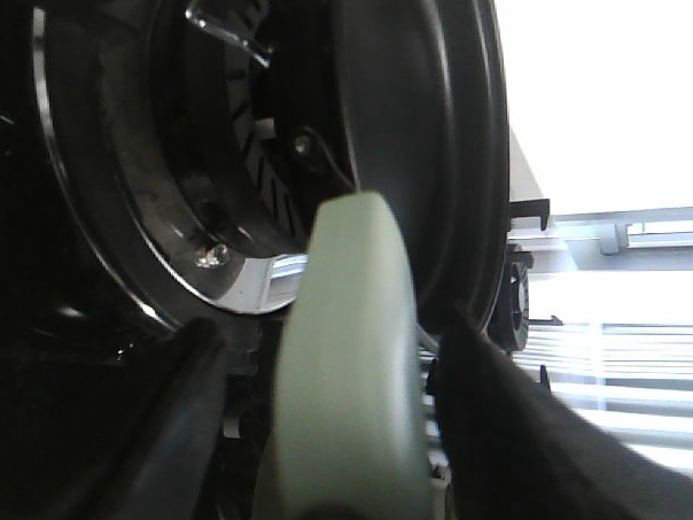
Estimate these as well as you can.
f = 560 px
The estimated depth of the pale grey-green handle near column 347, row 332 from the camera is 0.092 m.
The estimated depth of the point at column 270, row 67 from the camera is 0.145 m.
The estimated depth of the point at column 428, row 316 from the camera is 0.207 m.
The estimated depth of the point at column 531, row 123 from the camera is 0.794 m.
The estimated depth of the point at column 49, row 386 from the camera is 0.152 m.
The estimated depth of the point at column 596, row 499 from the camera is 0.066 m.
